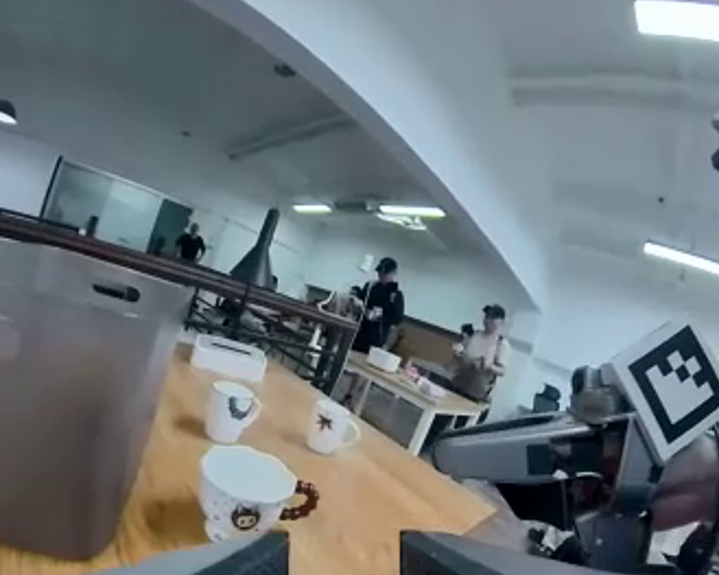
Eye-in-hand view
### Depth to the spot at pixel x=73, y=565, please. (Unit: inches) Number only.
6.2

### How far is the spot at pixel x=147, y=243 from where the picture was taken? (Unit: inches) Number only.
228.7

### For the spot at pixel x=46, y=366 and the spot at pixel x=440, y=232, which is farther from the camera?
spot at pixel x=440, y=232

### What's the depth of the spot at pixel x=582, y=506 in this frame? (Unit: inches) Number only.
6.1

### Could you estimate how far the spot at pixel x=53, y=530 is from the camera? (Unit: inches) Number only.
6.2

